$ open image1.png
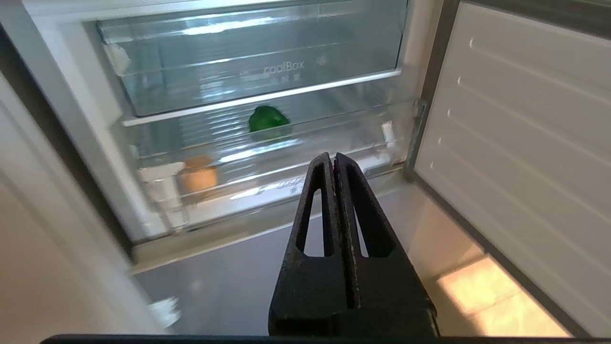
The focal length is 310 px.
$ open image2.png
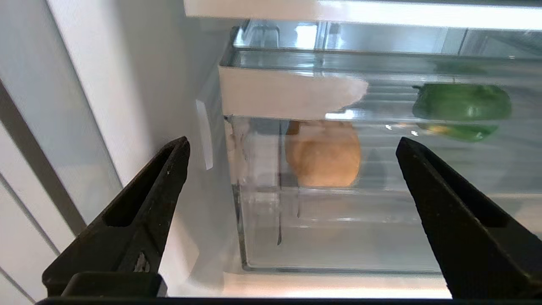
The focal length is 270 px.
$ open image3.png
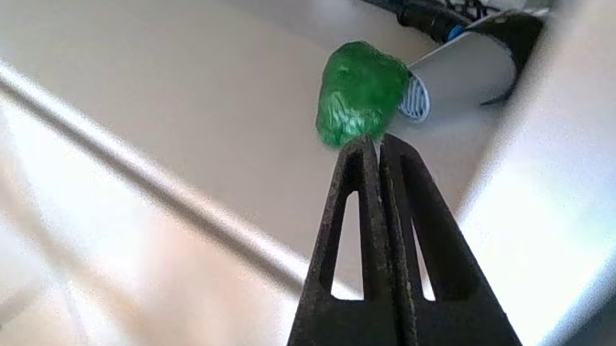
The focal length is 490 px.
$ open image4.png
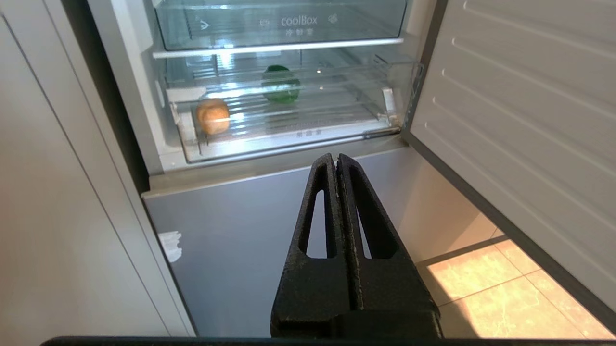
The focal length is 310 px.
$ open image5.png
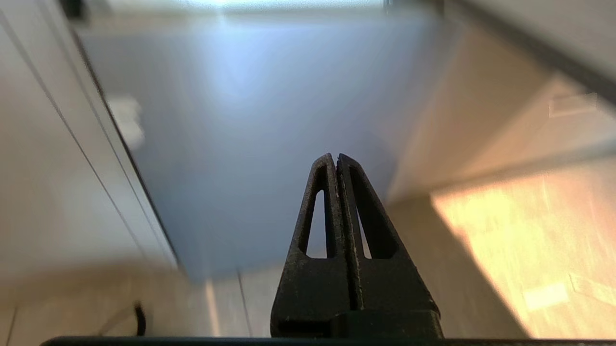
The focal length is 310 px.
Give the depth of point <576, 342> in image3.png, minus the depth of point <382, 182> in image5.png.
-73.7 cm
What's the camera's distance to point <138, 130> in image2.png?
around 11.0 cm
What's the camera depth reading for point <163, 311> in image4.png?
around 95.4 cm
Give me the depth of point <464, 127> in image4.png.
around 54.7 cm
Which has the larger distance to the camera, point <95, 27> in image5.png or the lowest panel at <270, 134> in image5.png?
the lowest panel at <270, 134> in image5.png
